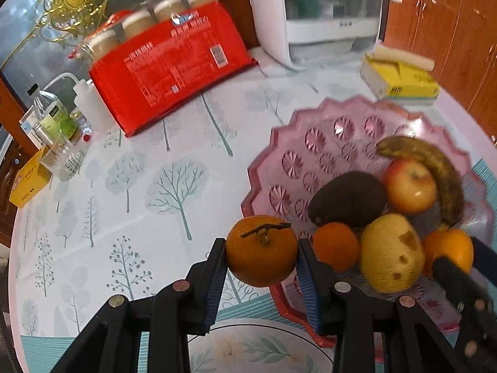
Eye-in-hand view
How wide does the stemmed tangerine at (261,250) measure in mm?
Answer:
35mm
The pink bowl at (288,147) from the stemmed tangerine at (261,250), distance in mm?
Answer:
147mm
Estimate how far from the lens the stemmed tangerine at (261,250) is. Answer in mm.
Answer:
100mm
